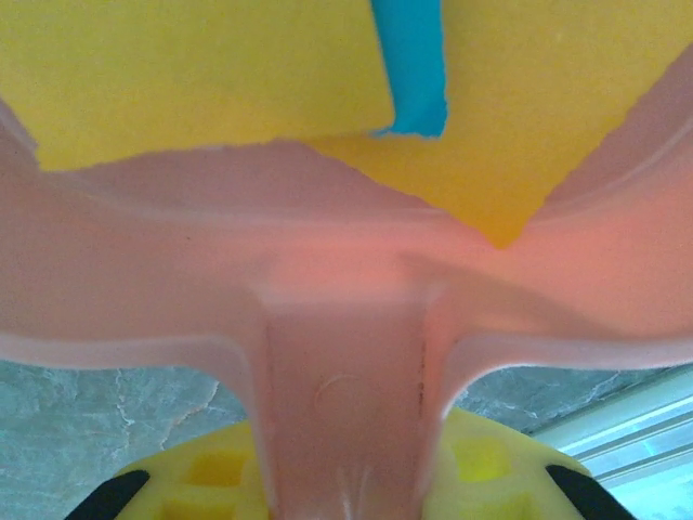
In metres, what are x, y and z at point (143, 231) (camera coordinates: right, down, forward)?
(-0.033, -0.005, 0.071)

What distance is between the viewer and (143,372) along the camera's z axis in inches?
5.35

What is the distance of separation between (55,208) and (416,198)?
2.35 inches

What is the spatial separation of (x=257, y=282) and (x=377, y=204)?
2.5 centimetres

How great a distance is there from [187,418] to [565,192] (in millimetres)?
144

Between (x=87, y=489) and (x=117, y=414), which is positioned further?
(x=87, y=489)

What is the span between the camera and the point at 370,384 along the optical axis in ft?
0.204

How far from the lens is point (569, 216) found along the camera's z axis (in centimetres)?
7.2

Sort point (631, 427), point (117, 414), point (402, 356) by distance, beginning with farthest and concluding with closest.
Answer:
point (631, 427) > point (117, 414) > point (402, 356)

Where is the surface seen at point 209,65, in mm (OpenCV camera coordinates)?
(-20, -30, 64)

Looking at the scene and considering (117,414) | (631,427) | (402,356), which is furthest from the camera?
(631,427)

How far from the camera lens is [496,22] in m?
0.061

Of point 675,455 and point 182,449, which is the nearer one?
point 182,449

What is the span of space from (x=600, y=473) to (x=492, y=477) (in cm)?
18.1

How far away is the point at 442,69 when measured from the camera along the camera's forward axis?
0.210 ft

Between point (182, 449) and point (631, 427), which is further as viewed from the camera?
point (631, 427)

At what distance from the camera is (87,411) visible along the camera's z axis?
0.149 m

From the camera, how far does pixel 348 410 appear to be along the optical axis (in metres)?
0.063

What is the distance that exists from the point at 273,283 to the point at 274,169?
0.022m

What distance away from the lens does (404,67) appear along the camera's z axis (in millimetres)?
64

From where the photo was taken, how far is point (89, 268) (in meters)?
0.064

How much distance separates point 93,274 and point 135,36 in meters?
0.036

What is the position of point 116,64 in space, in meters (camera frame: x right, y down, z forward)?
(-0.034, -0.030, 0.064)
